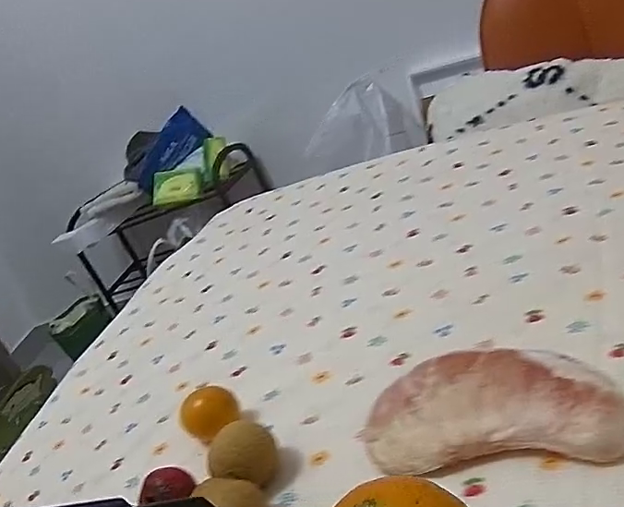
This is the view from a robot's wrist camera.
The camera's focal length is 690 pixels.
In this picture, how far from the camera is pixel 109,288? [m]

~2.24 m

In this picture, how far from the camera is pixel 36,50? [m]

~2.03 m

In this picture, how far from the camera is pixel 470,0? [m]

~1.56 m

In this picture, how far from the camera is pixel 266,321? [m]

~0.36 m

